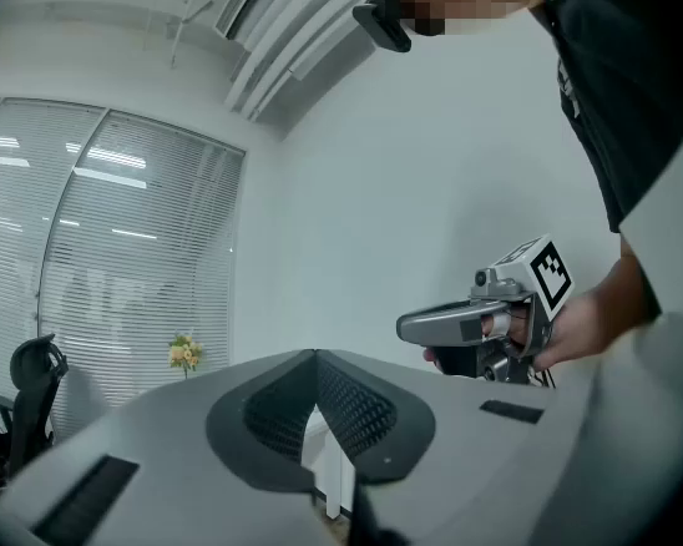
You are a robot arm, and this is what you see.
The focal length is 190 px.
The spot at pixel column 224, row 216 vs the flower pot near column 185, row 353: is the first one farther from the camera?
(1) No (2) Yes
(2)
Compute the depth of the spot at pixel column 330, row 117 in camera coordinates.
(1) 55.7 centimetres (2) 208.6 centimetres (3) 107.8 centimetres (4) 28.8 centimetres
(3)
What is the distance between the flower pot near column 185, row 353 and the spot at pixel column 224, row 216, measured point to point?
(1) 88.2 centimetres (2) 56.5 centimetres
(1)
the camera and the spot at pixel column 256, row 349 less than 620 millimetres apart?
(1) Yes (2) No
(2)
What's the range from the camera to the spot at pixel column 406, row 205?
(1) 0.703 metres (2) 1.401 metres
(1)
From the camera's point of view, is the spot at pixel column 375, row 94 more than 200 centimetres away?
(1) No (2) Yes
(1)
